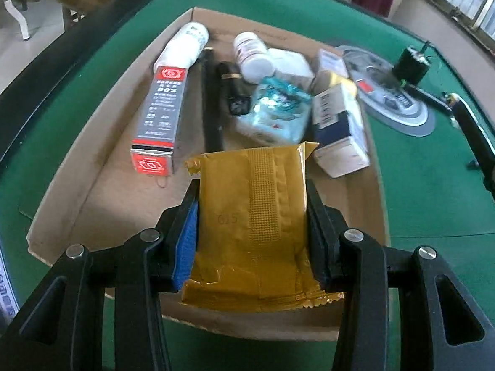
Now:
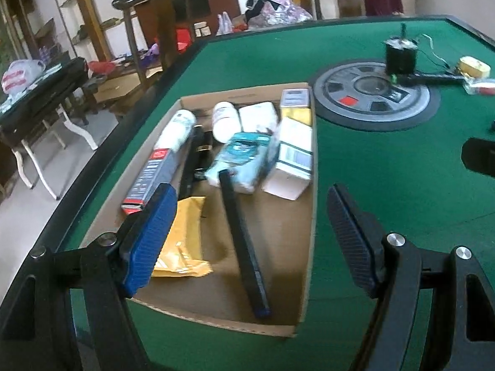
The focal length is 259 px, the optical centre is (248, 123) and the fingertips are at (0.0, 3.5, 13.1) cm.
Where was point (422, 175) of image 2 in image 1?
[425, 184]
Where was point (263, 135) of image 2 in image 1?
[301, 91]
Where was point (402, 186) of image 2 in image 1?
[412, 189]
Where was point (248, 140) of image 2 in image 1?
[286, 92]
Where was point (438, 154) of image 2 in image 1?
[434, 170]
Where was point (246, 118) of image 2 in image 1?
[278, 63]
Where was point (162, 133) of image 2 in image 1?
[168, 45]
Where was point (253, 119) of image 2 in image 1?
[286, 67]
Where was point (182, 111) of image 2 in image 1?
[197, 25]
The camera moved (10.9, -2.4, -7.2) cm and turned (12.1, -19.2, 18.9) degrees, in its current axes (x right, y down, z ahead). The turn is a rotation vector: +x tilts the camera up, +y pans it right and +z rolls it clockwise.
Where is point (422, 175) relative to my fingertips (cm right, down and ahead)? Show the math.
Match in image 1: (425, 184)
Lens distortion: too large to triangulate
Depth by eye ≈ 21.8 cm
Right of the camera ≈ 17.8 cm
Down from the camera ≈ 5.3 cm
Offset = (right, down, depth) − fingertips = (17.8, 5.3, 21.8) − (0.0, 3.5, 13.1) = (17.8, 1.8, 8.7) cm
Would closing now pinch that exact spot? no
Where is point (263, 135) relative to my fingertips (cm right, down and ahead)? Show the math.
Match in image 1: (301, 91)
Lens distortion: small
Corrected for the turn = (301, 91) rotated by (-12.1, 19.2, -18.9) degrees = (393, 112)
Shift in x = 393 − 263 = 130 px
Pixels from centre = 393 − 248 = 145 px
Depth = (focal length × move right − pixels from centre × move ahead) / shift = (259 × 10.9 − 145 × (-7.2)) / 130 = (2823.1 − (-1044)) / 130 = 3867.1 / 130 = 29.7 cm
Right of the camera = (x − centre x) × depth / focal length = (263 − 248) × 29.7 / 259 = 1.7 cm
Down from the camera = (y − centre y) × depth / focal length = (135 − 123) × 29.7 / 259 = 1.4 cm
Offset = (right, down, depth) − fingertips = (1.7, 1.4, 29.7) − (0.0, 3.5, 13.1) = (1.7, -2.1, 16.6) cm
Would closing now pinch that exact spot? no
